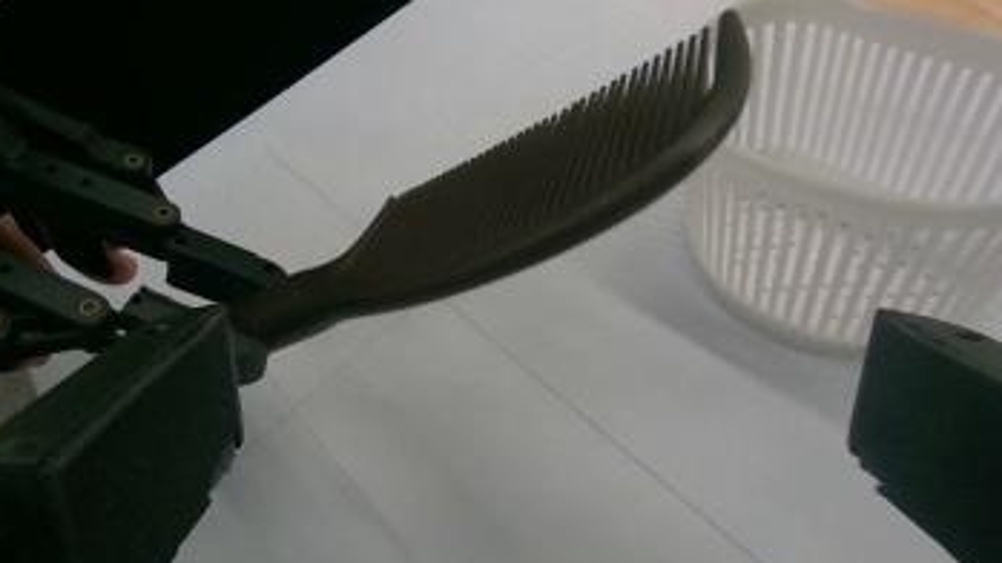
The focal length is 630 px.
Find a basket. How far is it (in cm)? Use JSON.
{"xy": [897, 173], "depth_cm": 27.4}
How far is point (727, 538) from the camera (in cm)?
22.7
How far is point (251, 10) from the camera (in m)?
1.125
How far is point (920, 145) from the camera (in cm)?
25.5
